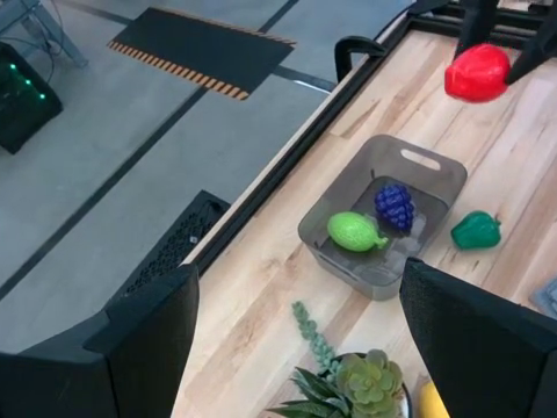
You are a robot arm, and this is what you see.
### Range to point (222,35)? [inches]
approx. 97.6 in

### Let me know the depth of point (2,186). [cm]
approx. 224.5 cm

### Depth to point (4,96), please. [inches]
approx. 89.7 in

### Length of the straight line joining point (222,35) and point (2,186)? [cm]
approx. 169.1 cm

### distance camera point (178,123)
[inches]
approx. 83.8 in

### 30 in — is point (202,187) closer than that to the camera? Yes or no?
no

